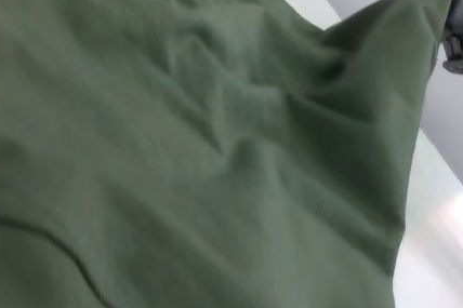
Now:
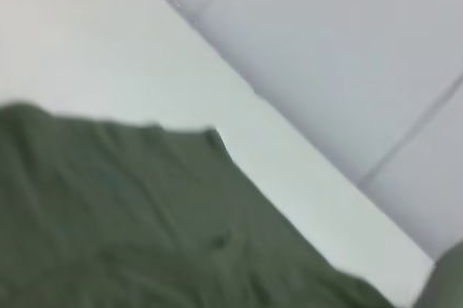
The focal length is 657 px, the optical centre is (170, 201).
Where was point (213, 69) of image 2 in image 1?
out of view
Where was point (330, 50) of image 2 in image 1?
out of view
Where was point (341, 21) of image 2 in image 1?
out of view
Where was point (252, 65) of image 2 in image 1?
out of view
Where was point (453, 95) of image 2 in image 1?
out of view
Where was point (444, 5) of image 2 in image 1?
out of view
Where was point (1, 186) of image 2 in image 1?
out of view
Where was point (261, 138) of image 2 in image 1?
out of view
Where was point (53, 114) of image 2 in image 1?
out of view
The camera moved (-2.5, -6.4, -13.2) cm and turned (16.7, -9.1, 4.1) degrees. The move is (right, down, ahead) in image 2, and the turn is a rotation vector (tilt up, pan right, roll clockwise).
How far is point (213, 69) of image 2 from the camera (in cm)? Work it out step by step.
Same point in image 1: out of view, so can't triangulate
Depth by eye ≈ 96.8 cm
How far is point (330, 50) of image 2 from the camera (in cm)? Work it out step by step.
Same point in image 1: out of view, so can't triangulate
Depth by eye ≈ 101.3 cm
